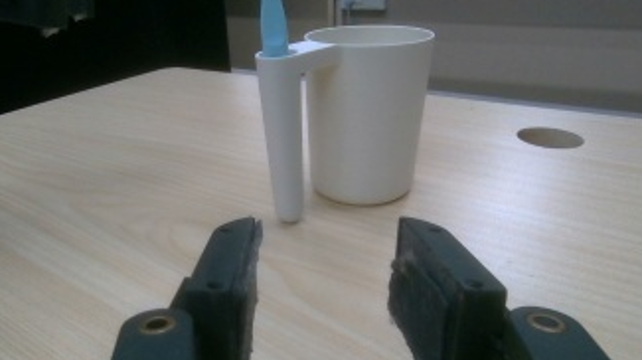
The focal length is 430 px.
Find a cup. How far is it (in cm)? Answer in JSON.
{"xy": [362, 64], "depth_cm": 22.5}
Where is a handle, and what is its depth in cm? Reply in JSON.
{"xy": [281, 70], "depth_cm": 20.9}
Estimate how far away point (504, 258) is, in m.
0.226
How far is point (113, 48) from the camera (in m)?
0.946
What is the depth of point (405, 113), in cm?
24.7
